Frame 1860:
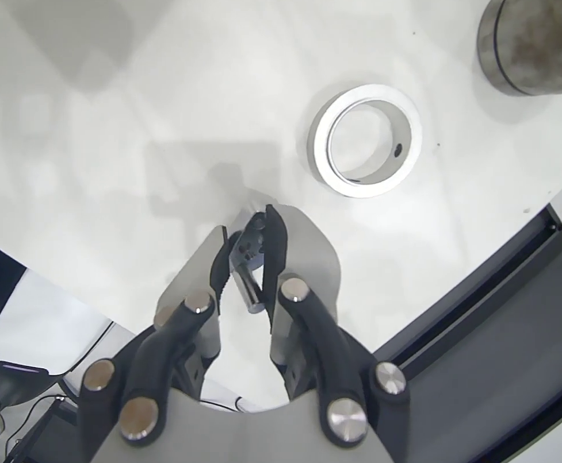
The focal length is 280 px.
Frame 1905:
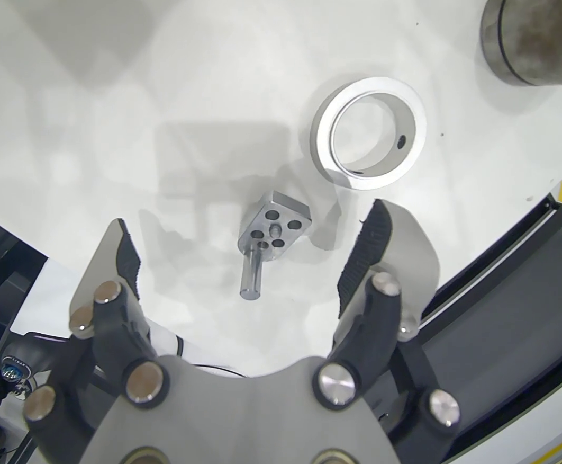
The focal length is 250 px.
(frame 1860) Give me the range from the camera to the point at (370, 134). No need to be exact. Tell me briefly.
0.13 metres.
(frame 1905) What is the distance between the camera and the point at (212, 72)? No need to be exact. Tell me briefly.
Somewhere near 0.10 metres.
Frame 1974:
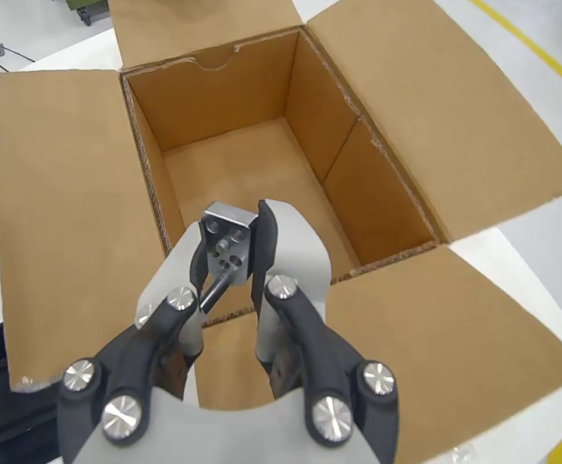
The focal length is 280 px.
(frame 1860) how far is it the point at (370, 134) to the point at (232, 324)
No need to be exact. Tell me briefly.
Just about 0.13 metres.
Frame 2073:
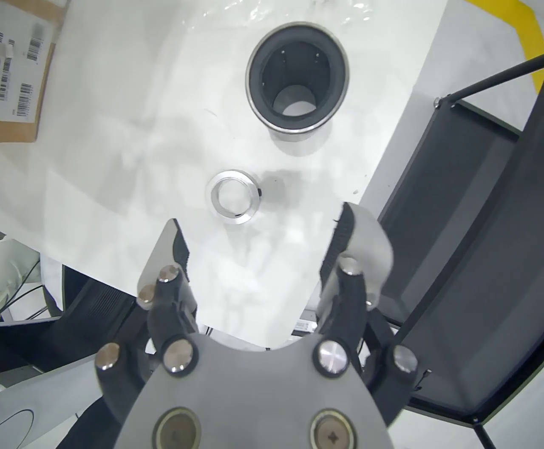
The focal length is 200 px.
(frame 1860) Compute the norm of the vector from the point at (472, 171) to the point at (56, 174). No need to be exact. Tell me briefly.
Approximately 0.21 metres.
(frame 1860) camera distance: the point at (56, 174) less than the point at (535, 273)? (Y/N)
Y
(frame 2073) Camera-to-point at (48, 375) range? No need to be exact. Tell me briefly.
Looks like 0.32 metres.
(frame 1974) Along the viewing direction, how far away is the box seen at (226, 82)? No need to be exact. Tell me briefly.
Depth: 0.36 metres.
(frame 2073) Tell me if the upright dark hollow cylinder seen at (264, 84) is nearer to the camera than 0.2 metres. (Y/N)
Y
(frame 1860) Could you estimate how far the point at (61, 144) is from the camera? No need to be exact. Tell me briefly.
That's 0.12 metres.
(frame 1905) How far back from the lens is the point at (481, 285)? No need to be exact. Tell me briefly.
The depth is 0.46 metres.
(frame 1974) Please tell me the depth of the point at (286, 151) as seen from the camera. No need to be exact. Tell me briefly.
It's 0.46 metres away.
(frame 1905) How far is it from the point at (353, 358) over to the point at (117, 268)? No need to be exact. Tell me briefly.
About 0.08 metres apart.
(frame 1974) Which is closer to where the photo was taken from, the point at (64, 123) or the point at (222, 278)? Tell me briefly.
The point at (222, 278) is closer to the camera.
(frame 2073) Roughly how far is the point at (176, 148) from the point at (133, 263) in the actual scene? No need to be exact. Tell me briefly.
Just about 0.14 metres.
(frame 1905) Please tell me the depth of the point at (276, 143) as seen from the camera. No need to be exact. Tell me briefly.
Around 0.12 metres.
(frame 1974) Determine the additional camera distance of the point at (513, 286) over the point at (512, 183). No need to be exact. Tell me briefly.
Around 0.18 metres deeper.
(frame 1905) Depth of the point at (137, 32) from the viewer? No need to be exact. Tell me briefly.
The depth is 0.09 metres.
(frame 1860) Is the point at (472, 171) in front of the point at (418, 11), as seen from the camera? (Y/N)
N
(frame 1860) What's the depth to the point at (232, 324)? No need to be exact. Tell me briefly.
0.16 metres.
